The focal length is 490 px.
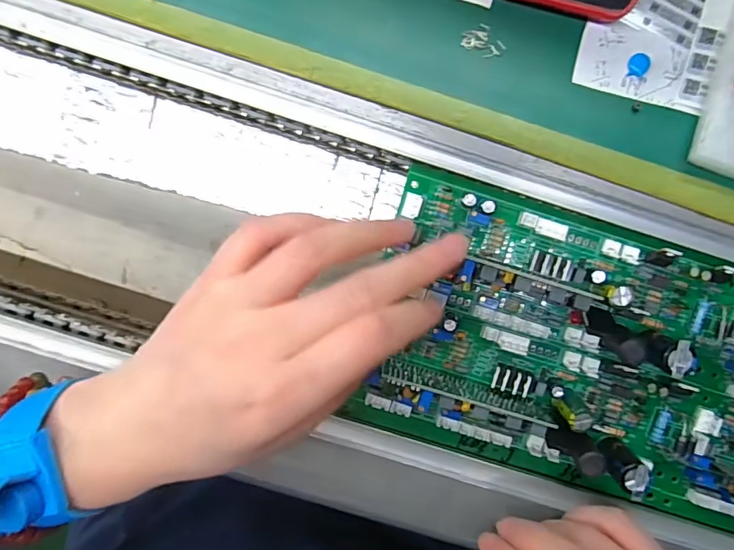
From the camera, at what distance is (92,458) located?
0.620 ft

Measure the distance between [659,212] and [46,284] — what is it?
0.402 metres

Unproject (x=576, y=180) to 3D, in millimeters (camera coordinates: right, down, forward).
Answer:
(101, -46, 229)

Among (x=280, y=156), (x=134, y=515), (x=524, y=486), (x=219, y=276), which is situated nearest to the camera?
(x=219, y=276)

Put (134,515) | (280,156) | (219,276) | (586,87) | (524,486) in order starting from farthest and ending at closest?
(134,515), (280,156), (524,486), (586,87), (219,276)

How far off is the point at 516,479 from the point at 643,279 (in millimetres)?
123

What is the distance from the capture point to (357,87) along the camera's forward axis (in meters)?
0.224

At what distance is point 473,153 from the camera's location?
232 mm

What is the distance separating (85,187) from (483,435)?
315mm

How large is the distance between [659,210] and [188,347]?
0.713 feet

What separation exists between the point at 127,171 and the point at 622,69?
1.034ft

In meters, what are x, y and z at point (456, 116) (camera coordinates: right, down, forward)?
(0.042, -0.074, 0.225)

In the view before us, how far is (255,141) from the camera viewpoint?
343 mm

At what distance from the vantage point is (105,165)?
0.354m

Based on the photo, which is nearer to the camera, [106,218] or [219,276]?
[219,276]

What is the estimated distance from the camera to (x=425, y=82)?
0.232m

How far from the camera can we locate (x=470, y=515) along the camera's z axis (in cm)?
25.7

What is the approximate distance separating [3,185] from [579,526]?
41.9 centimetres

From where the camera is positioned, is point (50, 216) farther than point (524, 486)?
Yes

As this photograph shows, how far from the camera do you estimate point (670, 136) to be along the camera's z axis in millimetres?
217

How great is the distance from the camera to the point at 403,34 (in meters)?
0.230

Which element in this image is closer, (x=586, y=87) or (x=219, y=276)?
(x=219, y=276)

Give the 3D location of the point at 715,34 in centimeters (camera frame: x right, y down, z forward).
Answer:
(16.2, -11.2, 21.4)
